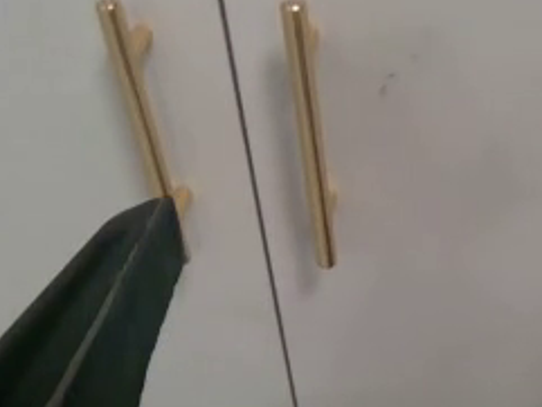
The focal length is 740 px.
(1) How far is the spot at (88, 79) from me, looking through this camera, in inches? Round it. Return JSON.
Solution: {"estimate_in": 14}
(2) Between the spot at (518, 363) and the spot at (315, 16), what's closest to the camera? Return JSON.
Solution: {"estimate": "spot at (315, 16)"}
(3) Is the spot at (315, 248) less than 7 inches away from where the picture was taken? Return JSON.
Solution: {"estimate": false}
(4) The spot at (336, 37) from the spot at (315, 248), distance, in inches? Round it. Return JSON.
Solution: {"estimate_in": 5}
(5) How far does the spot at (322, 147) lie from the point of view of this shot, in inches? Round it. Return JSON.
Solution: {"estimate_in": 14}
(6) What distance separates the spot at (336, 37) from the camera, in inches? Round it. Return JSON.
Solution: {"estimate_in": 13}
(7) What is the depth value of the spot at (340, 97), in inches? Round it. Return JSON.
Solution: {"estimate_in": 14}
